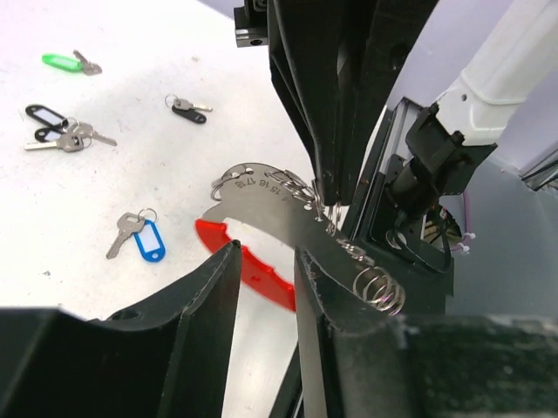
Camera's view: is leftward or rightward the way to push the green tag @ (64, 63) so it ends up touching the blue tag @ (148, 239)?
rightward

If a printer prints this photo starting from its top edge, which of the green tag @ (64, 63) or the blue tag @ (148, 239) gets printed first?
the green tag

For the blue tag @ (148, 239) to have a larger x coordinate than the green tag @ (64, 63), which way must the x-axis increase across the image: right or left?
right

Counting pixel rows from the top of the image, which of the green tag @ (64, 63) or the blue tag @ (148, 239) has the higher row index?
the blue tag

